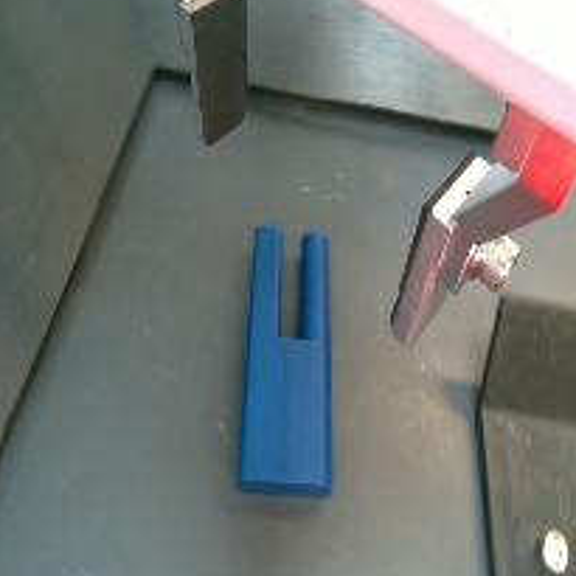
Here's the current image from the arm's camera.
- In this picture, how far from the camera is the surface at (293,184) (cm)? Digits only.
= 26.7
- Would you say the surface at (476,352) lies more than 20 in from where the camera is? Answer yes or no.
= No.
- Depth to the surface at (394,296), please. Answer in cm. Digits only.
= 23.7
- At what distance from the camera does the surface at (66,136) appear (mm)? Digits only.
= 228
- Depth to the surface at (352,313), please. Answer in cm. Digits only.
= 23.0
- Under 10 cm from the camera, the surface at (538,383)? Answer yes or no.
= No.
